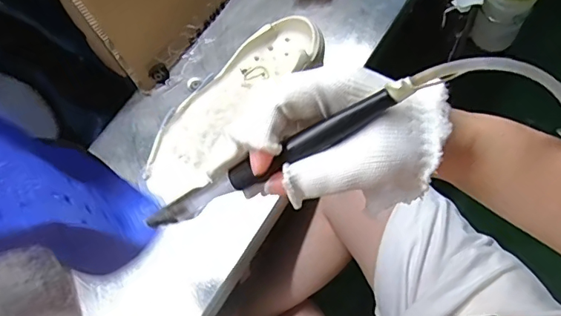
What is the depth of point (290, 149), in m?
0.263
